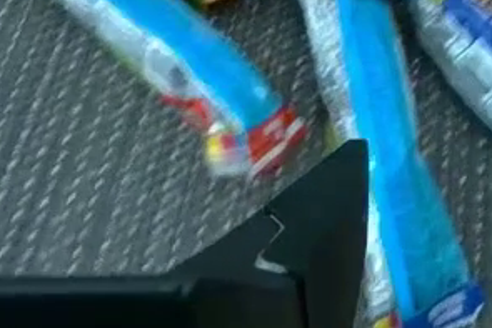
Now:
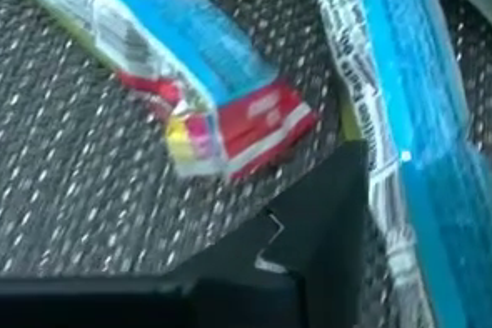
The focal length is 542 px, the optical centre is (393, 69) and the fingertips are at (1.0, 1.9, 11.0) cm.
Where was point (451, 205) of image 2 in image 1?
[403, 200]
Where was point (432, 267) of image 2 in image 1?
[389, 243]
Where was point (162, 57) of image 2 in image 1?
[200, 88]
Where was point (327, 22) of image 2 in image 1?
[316, 61]
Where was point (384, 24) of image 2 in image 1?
[359, 68]
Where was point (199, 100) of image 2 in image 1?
[231, 123]
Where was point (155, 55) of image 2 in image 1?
[199, 91]
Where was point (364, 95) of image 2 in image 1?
[342, 117]
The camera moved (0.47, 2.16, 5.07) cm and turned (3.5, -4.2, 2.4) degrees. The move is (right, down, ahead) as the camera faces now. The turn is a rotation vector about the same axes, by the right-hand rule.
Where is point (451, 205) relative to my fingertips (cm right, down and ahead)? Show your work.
Same point in image 1: (403, 200)
Lens distortion: small
Corrected for the turn = (403, 200) rotated by (-3.5, 4.2, -2.4) degrees = (450, 235)
Parallax in y = 235 - 205 = 30 px
Pixels from centre = 235 - 69 = 166 px
Depth = (focal length * move down - pixels from centre * move ahead) / parallax = (542 * 2.16 - 166 * 5.07) / 30 = (1170.72 - 841.62) / 30 = 329.1 / 30 = 11.0 cm
Right of the camera = (x - centre x) * depth / focal length = (451 - 393) * 11.0 / 542 = 1.2 cm
Down from the camera = (y - centre y) * depth / focal length = (205 - 69) * 11.0 / 542 = 2.8 cm
Offset = (right, down, depth) - fingertips = (1.2, 2.8, 11.0) - (1.0, 1.9, 11.0) = (0.2, 0.9, 0.0) cm
If I closed now, would that point be between the fingertips? yes
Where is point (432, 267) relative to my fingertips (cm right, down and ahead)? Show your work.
Same point in image 1: (389, 243)
Lens distortion: small, but the shift is too small to rely on once the turn is undone
Estimated depth ~ 10.8 cm
Right of the camera = (x - centre x) * depth / focal length = (432 - 393) * 10.8 / 542 = 0.8 cm
Down from the camera = (y - centre y) * depth / focal length = (267 - 69) * 10.8 / 542 = 3.9 cm
Offset = (right, down, depth) - fingertips = (0.8, 3.9, 10.8) - (1.0, 1.9, 11.0) = (-0.2, 2.0, -0.2) cm
If I closed now, would that point be between the fingertips? no
